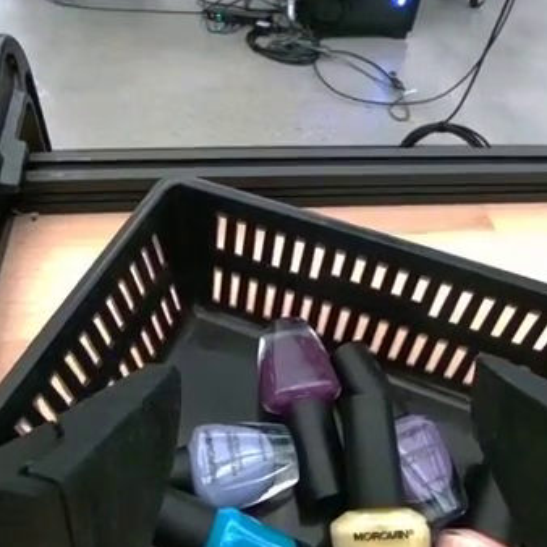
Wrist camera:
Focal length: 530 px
- wrist-cam end effector alignment to the black basket seen at (403, 251) (centimeters): right by 2.9 / up by 0.9
